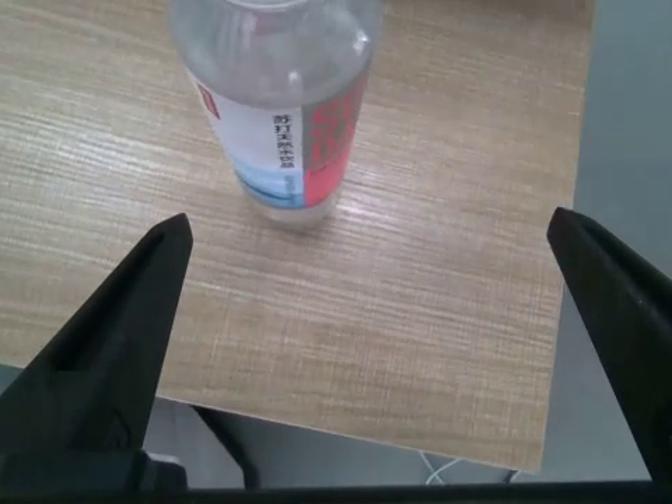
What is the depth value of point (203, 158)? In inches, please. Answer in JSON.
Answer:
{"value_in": 10.8}
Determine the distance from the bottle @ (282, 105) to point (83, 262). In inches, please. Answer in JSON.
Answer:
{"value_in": 7.7}
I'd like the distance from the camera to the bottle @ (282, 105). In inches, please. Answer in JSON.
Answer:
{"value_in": 4.7}
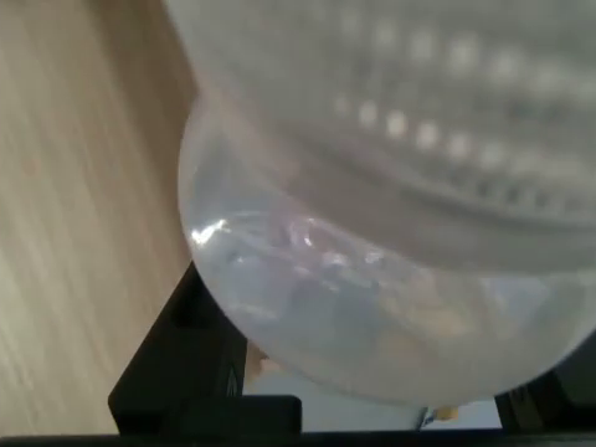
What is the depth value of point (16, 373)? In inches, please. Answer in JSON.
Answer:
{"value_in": 13.4}
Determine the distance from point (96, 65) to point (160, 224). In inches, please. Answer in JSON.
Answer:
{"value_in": 7.5}
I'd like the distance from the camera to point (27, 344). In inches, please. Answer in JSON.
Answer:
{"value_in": 13.8}
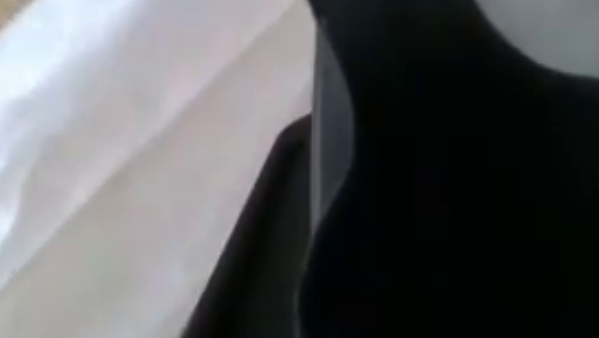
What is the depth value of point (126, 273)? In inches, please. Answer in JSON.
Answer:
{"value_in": 7.0}
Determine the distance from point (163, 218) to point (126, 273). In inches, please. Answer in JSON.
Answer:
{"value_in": 0.6}
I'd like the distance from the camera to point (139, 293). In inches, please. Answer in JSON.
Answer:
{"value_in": 7.2}
